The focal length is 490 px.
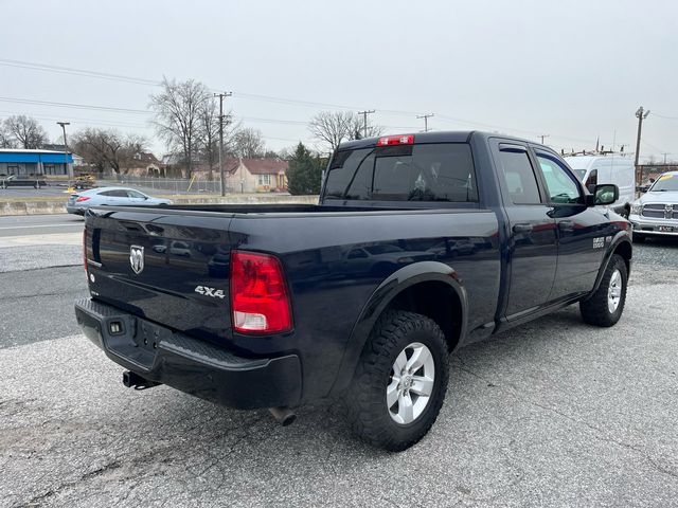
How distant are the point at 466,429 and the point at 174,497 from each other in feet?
5.72

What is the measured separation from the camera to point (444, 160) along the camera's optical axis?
365 cm

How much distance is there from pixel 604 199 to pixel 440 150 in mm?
1902

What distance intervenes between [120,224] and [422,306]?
1901mm

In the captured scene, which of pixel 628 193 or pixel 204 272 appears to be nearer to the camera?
pixel 204 272

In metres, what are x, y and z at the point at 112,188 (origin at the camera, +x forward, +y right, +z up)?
(20.25, -9.39, 2.70)

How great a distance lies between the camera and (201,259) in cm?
225

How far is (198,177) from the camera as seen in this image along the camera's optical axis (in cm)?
7600

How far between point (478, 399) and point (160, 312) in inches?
88.6

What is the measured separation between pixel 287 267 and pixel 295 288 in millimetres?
104

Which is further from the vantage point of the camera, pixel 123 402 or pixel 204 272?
pixel 123 402

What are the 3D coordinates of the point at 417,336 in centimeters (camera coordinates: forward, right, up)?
(275, 44, -46)

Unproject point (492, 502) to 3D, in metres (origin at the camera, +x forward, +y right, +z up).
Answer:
(2.36, 0.74, -1.20)

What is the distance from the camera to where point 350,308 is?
239 cm

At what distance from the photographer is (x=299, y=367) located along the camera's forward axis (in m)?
2.24

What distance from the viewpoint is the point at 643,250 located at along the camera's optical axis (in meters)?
11.4

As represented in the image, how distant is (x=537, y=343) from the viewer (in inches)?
185

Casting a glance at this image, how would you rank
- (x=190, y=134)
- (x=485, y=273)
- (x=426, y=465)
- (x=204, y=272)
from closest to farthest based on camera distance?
(x=204, y=272) → (x=426, y=465) → (x=485, y=273) → (x=190, y=134)

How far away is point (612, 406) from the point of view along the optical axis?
337 cm

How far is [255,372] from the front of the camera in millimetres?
2129

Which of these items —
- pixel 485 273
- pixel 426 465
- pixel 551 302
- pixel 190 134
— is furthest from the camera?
pixel 190 134

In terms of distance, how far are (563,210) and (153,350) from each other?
3353 millimetres
